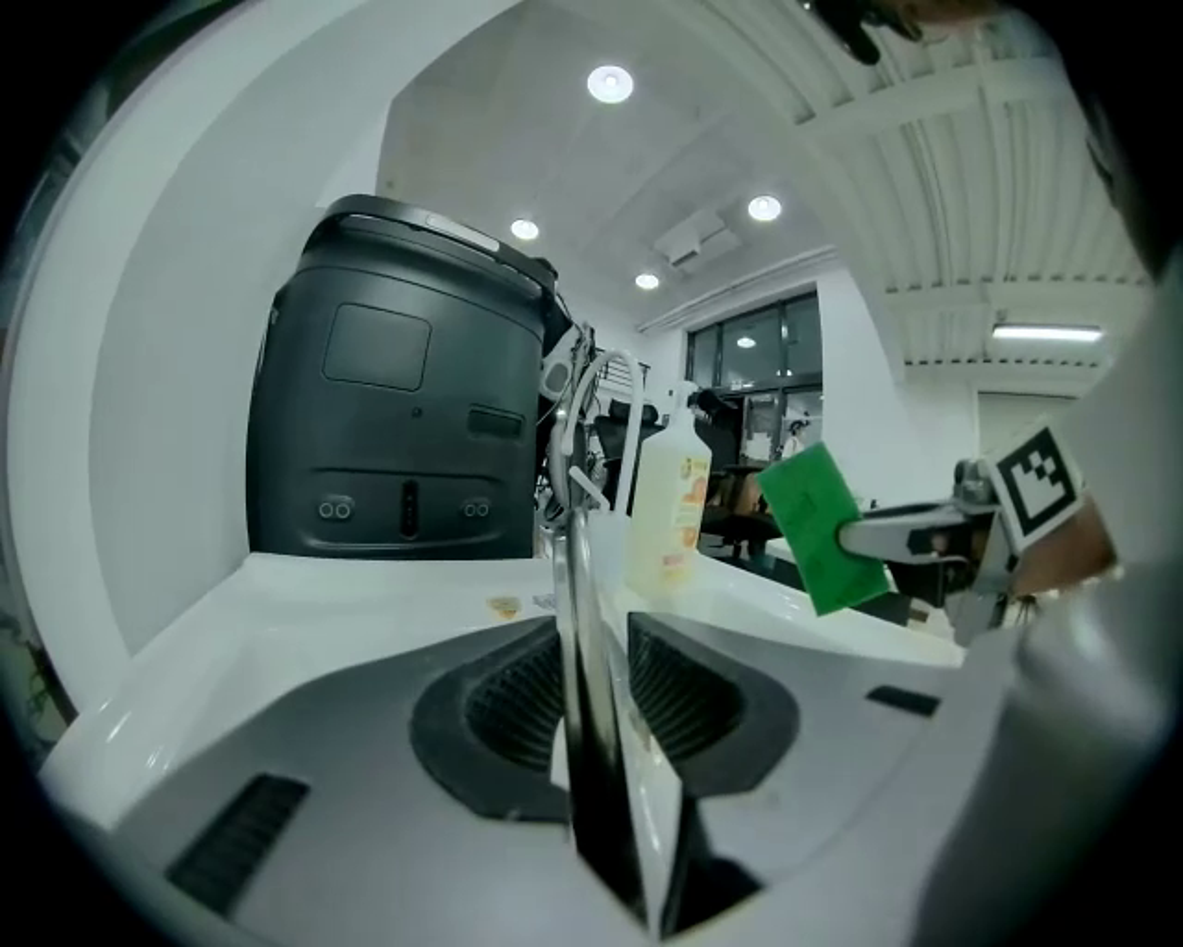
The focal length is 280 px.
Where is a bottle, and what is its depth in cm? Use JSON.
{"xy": [675, 459], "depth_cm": 35.5}
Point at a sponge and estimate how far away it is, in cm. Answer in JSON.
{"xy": [806, 494], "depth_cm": 20.6}
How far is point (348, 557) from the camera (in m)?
0.335
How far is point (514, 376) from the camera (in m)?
0.527
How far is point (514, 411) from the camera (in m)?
0.535
